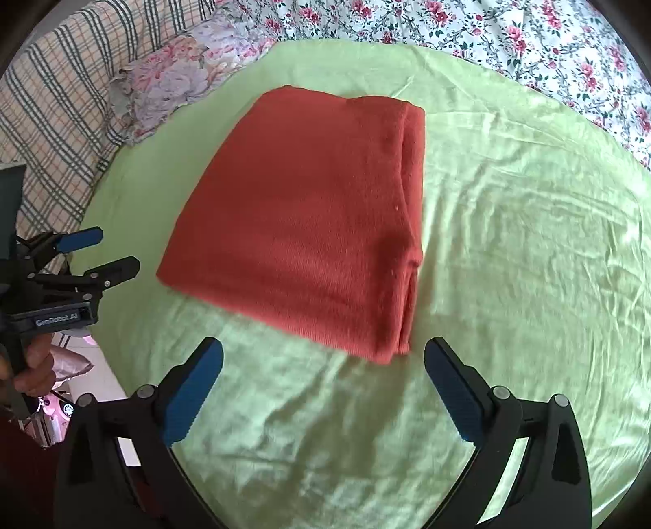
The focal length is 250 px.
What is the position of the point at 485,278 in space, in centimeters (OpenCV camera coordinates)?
(13.5, 0.9, 17.6)

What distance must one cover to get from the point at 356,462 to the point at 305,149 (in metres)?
0.267

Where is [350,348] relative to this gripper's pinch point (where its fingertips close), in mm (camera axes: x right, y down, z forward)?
(18, 18, 32)

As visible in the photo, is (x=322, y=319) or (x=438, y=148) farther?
(x=438, y=148)

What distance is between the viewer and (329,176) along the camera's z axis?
0.677 feet

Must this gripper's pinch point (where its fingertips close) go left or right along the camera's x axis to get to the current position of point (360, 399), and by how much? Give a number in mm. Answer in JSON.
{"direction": "right", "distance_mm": 26}

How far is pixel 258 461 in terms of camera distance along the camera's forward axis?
5.79 inches

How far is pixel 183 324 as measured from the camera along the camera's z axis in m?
0.207

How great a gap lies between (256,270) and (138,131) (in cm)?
58.1

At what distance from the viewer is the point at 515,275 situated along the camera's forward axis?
167mm

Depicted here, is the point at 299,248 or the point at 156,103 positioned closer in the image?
the point at 299,248

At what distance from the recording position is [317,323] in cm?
16.8

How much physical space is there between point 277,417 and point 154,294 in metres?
0.183

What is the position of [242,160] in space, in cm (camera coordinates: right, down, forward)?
(-8.3, -11.2, 23.7)

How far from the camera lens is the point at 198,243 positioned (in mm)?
211

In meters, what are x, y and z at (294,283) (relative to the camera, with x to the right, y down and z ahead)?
(-0.020, 0.012, 0.181)

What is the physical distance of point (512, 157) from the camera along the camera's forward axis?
22.3cm

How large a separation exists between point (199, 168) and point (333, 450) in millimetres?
369

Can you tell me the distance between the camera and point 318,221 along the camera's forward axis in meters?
0.192

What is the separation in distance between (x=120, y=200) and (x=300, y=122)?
0.350 meters

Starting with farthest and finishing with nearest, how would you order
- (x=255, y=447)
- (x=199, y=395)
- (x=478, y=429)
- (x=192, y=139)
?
(x=192, y=139) > (x=255, y=447) > (x=199, y=395) > (x=478, y=429)

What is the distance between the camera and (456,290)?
0.179m

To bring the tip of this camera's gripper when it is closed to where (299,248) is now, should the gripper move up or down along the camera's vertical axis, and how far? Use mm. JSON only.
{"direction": "up", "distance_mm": 51}

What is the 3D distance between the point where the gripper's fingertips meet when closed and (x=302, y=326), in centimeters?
4.3

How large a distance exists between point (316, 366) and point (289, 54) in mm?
582

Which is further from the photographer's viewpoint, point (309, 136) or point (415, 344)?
point (309, 136)

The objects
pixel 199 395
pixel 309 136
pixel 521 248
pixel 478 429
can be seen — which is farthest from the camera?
pixel 309 136
